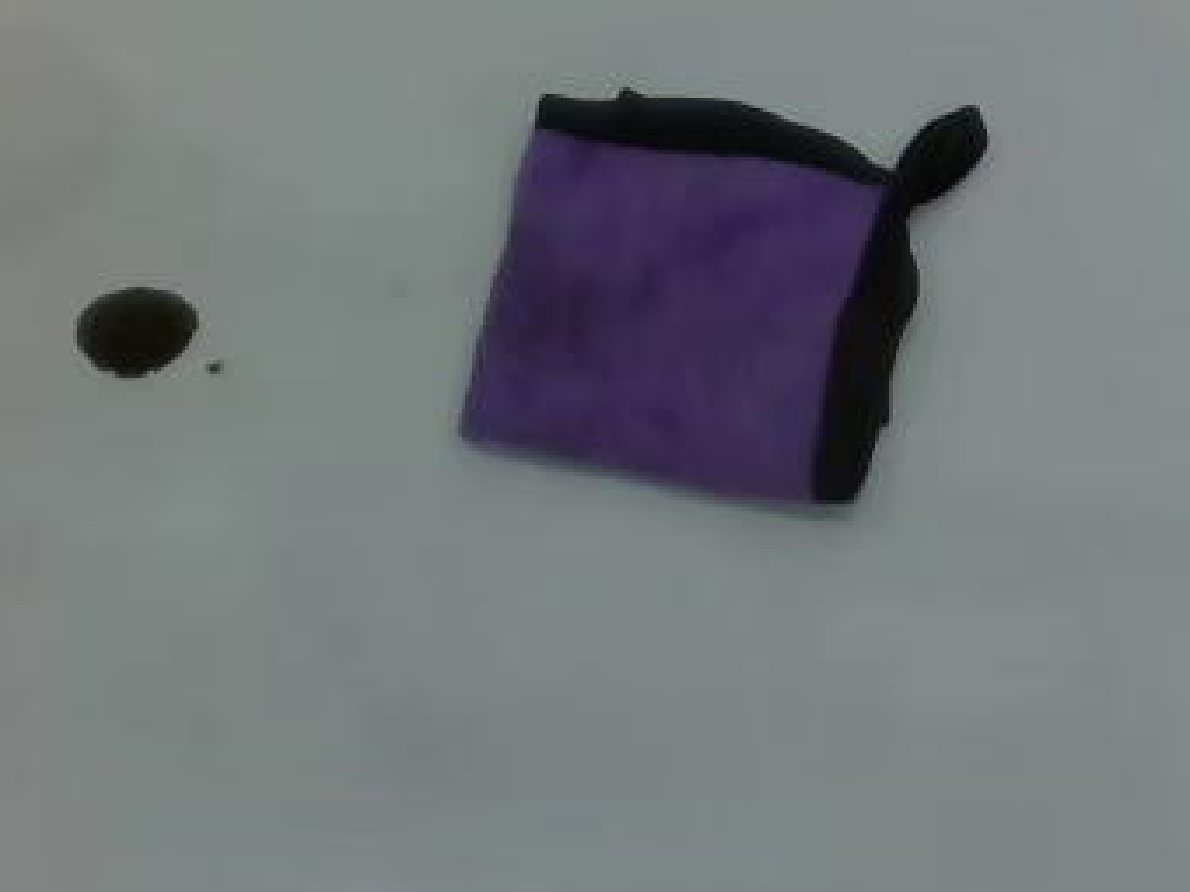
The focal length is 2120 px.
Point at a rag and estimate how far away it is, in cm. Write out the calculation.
Position in the image: (673, 313)
Edge pixels: (507, 228), (911, 317)
Size in the image = √((911 - 507)² + (317 - 228)²) = 414 px
Real size ≈ 11.6 cm
Distance from the camera = focal length · real size / size in the image = 2120 · 11.6 / 414 = 59.4 cm
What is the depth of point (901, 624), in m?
0.54
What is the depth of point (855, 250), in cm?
58.8
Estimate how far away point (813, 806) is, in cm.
51.2
